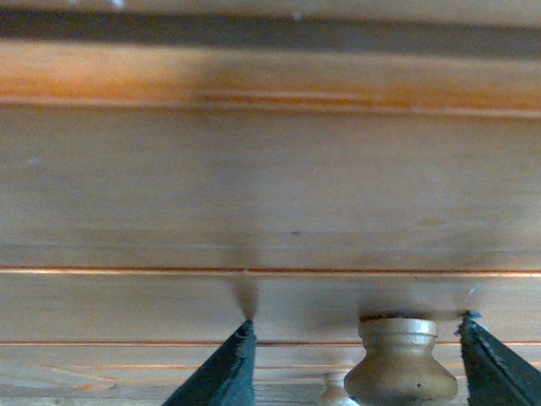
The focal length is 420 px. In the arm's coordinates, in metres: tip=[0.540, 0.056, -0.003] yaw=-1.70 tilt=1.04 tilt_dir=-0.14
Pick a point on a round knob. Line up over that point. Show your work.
Round knob: at (401, 368)
Spot straight below the gripper: (349, 329)
Offset right in the picture ~ 0.010 m
Offset up in the picture ~ -0.011 m
Picture right, in the arm's axes = (cos(yaw), sin(yaw)) = (cos(-1.70), sin(-1.70)) = (-0.129, -0.992)
Picture up, in the arm's axes = (-sin(yaw), cos(yaw)) = (0.992, -0.129)
Move = offset right * picture right + offset up * picture up = 0.010 * (-0.129, -0.992) + (-0.011) * (0.992, -0.129) = (-0.012, -0.009) m
Target = tip + move = (0.540, 0.056) + (-0.012, -0.009) = (0.528, 0.047) m
Length of the move = sqrt((-0.012)**2 + (-0.009)**2) = 0.015 m
Already lined up (within 0.02 m)? 0.015 < 0.02, so yes
